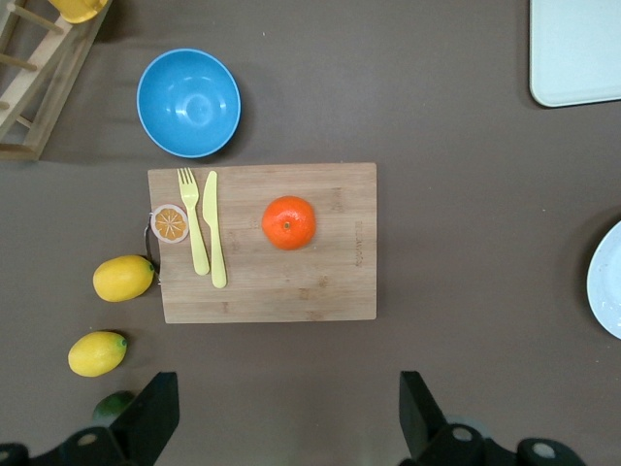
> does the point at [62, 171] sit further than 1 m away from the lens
no
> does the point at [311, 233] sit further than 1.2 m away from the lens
no
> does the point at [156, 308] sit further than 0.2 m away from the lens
yes
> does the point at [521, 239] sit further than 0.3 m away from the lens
yes
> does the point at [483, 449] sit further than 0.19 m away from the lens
no
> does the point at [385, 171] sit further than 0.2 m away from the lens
yes
